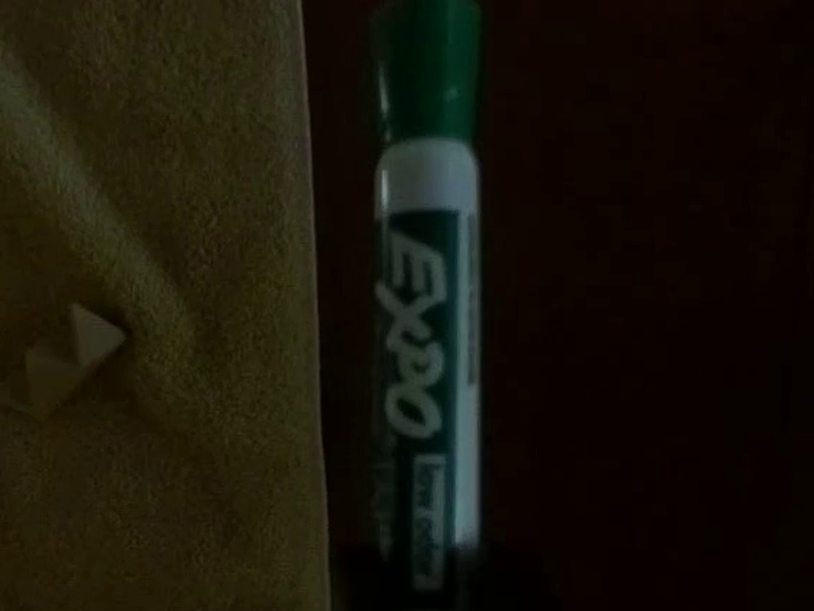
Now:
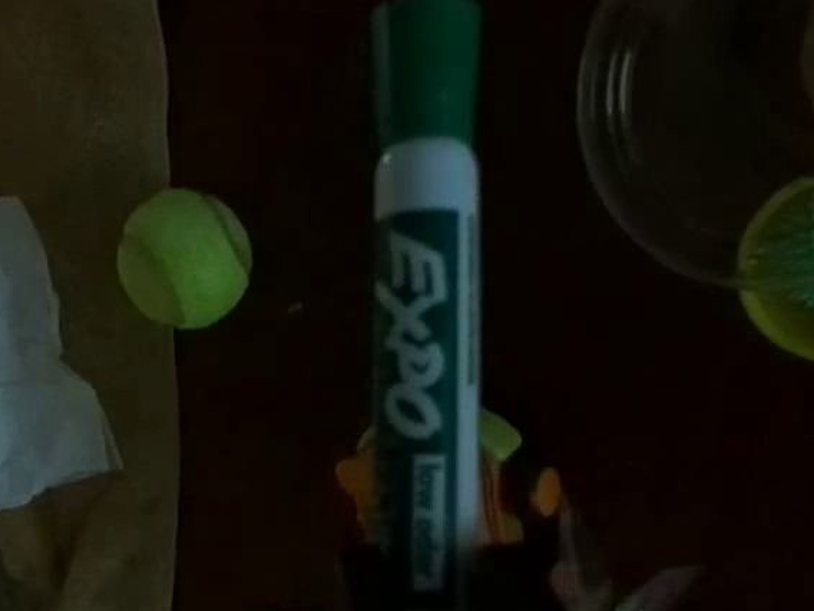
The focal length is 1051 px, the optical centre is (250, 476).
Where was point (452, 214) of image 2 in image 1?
moved
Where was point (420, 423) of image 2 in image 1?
moved
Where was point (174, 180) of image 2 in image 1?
out of view
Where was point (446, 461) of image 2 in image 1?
moved
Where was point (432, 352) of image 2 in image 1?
moved
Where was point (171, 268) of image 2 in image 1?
out of view
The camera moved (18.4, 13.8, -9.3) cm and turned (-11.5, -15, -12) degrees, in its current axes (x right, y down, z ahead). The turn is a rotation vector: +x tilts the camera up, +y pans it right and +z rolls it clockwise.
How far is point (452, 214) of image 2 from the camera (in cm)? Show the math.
Same point in image 1: it moved, so can't triangulate
Depth ≈ 16.5 cm
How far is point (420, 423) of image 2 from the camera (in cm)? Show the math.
Same point in image 1: it moved, so can't triangulate
Depth ≈ 16.6 cm
